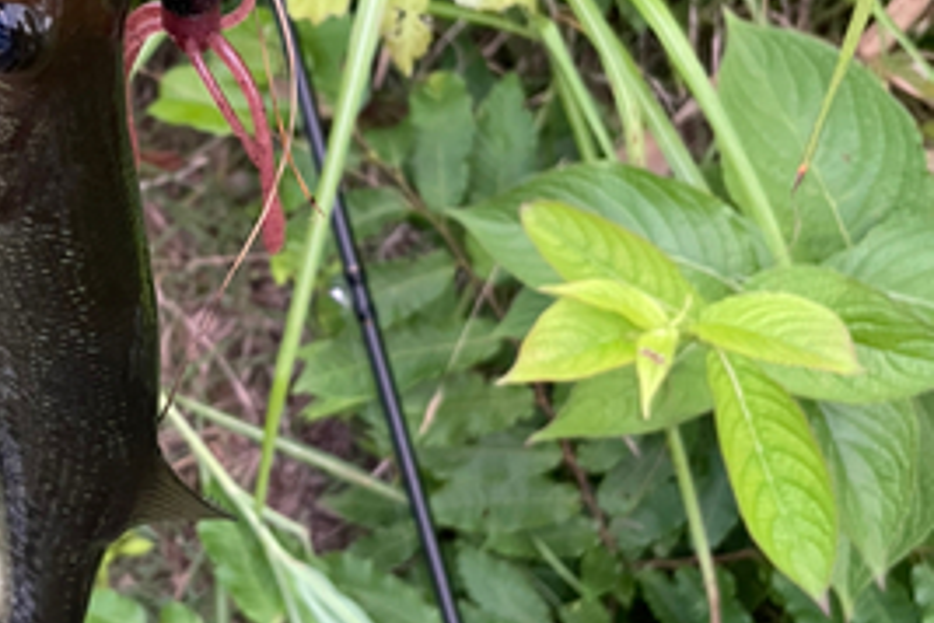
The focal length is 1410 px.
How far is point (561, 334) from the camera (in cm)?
39.3
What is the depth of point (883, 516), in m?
0.419
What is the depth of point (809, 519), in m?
0.380
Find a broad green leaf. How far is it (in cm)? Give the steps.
Location: (634, 211)
Edges: (453, 215), (764, 243)
Apparent size = √((764 − 453)² + (243 − 215)²) = 312 px
Real size ≈ 9.8 cm
Depth = focal length × real size ÷ apparent size = 1410 × 9.8 ÷ 312 = 44.3 cm
